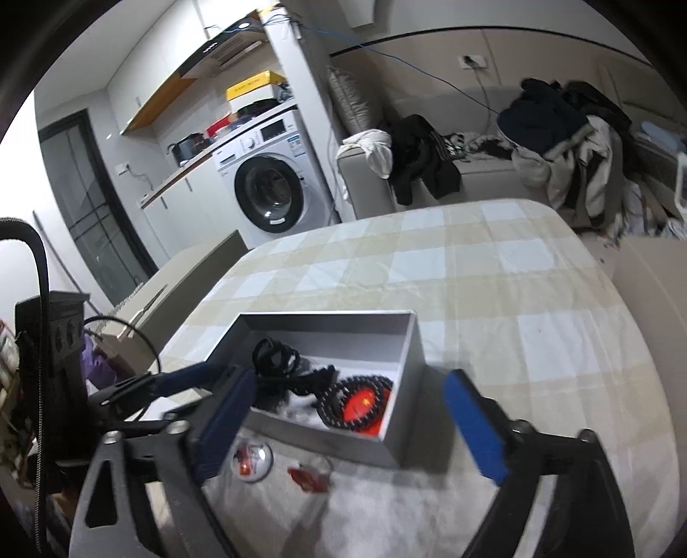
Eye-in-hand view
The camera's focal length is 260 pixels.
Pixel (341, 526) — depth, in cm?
12.9 cm from the camera.
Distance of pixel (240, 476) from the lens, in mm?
About 173 mm.
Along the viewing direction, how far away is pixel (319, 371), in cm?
Roughly 22.4 cm from the viewpoint.
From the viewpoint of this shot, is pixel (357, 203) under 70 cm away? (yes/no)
No
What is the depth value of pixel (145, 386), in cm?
Depth: 15.3 cm.
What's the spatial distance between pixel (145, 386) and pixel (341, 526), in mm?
178 mm
